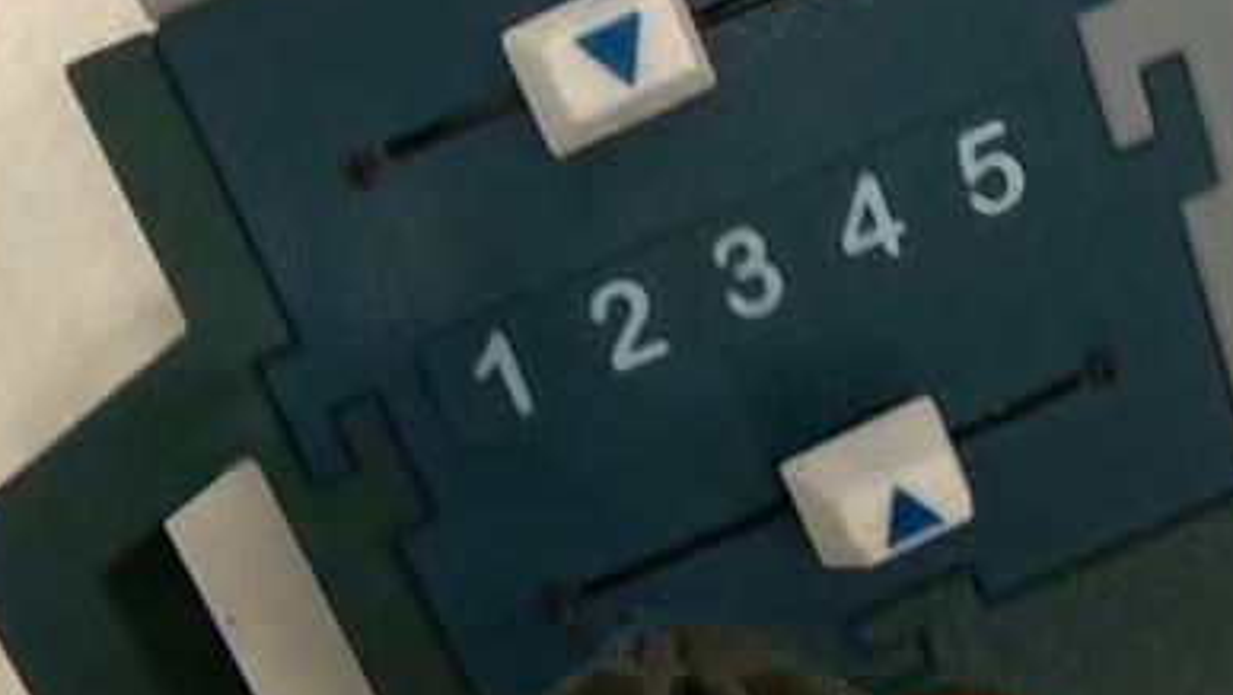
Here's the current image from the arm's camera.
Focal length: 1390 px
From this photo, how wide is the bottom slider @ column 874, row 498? Just about 18 mm.
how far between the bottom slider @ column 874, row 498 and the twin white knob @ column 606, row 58 About 56 mm, straight-line.
